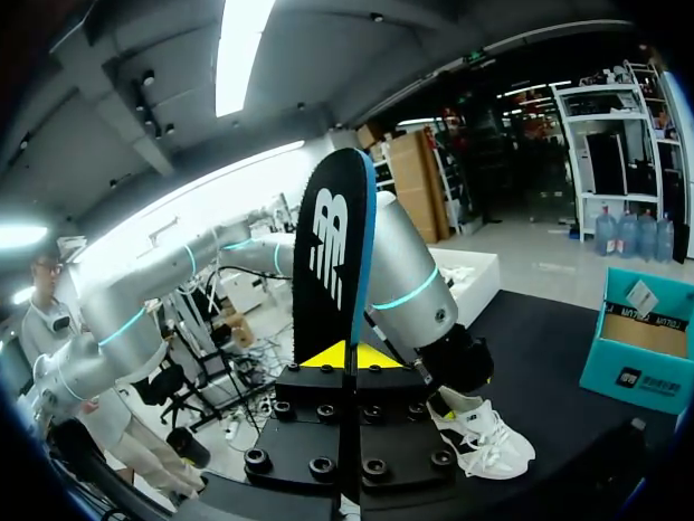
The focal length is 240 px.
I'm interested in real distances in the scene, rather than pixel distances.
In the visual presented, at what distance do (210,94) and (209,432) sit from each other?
4.047 metres

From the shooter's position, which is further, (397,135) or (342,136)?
(342,136)

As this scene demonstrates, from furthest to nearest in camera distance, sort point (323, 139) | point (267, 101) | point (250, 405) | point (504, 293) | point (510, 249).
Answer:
point (323, 139), point (267, 101), point (510, 249), point (250, 405), point (504, 293)

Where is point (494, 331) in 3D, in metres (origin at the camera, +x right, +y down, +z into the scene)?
(0.436, 0.212, 0.581)

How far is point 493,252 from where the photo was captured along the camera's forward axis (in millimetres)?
2546

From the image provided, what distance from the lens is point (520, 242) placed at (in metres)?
2.456

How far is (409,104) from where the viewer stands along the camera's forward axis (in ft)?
13.119

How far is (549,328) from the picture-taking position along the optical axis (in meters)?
0.469

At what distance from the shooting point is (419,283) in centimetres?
25.5

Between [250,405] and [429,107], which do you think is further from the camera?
[429,107]

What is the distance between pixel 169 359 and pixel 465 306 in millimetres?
1945

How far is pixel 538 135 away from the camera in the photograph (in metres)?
2.383

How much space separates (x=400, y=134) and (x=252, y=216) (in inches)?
148.22

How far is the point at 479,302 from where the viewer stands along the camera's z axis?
0.662m

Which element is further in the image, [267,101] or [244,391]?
[267,101]

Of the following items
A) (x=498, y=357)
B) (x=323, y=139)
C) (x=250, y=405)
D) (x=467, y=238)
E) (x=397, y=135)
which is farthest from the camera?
(x=323, y=139)

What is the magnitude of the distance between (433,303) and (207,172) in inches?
197.13

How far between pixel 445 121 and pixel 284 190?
3364mm

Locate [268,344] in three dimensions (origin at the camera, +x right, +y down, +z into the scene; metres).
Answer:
(-0.899, 0.966, 2.492)

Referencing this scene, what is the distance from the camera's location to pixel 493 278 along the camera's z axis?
0.693 meters

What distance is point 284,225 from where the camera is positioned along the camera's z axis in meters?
1.720

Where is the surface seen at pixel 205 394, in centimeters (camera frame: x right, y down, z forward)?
(-118.5, 111.1, 147.6)

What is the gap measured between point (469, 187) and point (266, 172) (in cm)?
389.9
